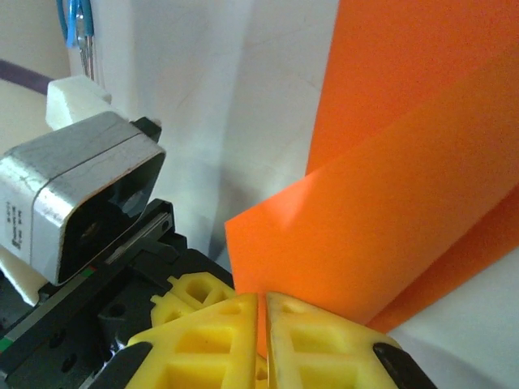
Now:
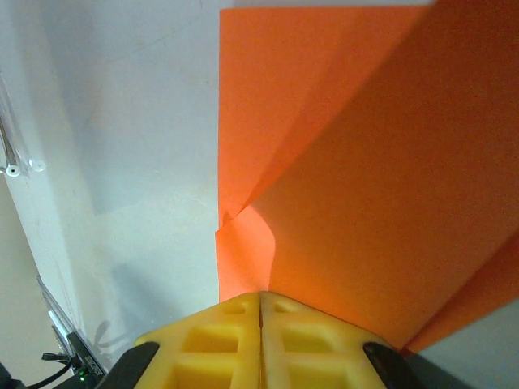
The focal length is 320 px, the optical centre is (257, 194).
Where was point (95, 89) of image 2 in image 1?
[196, 75]
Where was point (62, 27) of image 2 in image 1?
[178, 25]
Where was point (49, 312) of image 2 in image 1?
hidden
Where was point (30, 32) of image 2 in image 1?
[145, 26]
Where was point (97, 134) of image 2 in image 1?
[189, 111]
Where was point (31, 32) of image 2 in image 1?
[146, 26]
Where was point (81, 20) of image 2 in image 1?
[198, 21]
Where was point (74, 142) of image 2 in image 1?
[163, 117]
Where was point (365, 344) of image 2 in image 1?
on the gripper
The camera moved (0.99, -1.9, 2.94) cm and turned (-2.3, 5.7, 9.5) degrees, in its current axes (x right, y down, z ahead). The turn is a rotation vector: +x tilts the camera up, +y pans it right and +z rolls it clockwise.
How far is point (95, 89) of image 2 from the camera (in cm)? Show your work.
Match in image 1: (196, 75)
Lens distortion: small
Corrected for the turn = (196, 75) rotated by (2.3, -5.7, -9.5) degrees = (140, 72)
Shift in x = 140 - 95 = 45 px
Pixels from centre = 140 - 257 = -117 px
Depth = (focal length * move right - pixels from centre * move ahead) / shift = (320 * 0.99 - (-117) * 2.94) / 45 = (316.8 - (-343.98)) / 45 = 660.78 / 45 = 14.7 cm
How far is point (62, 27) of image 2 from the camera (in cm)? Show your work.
Match in image 1: (178, 25)
Lens distortion: small
Corrected for the turn = (178, 25) rotated by (2.3, -5.7, -9.5) degrees = (111, 21)
Shift in x = 111 - 62 = 49 px
Pixels from centre = 111 - 257 = -146 px
Depth = (focal length * move right - pixels from centre * move ahead) / shift = (320 * 0.99 - (-146) * 2.94) / 49 = (316.8 - (-429.24)) / 49 = 746.04 / 49 = 15.2 cm
